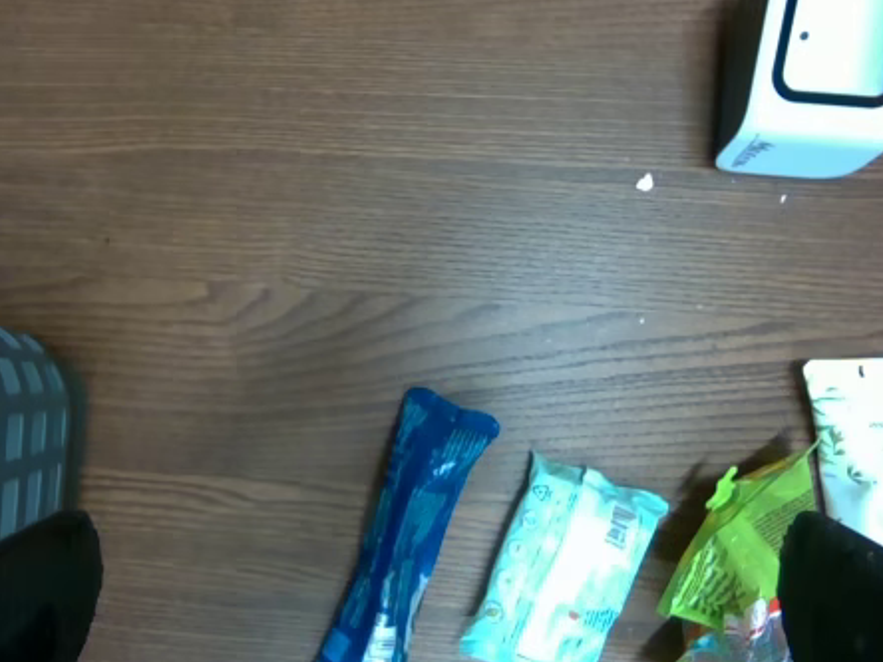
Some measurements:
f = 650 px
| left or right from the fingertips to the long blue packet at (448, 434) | Right |
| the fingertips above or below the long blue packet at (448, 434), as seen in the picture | Below |
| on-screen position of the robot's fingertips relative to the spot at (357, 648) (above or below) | Above |
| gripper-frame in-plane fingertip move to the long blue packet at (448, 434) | Right: 1.0 centimetres and down: 15.3 centimetres |
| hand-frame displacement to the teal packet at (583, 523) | Right: 8.9 centimetres, down: 19.9 centimetres and forward: 21.4 centimetres |
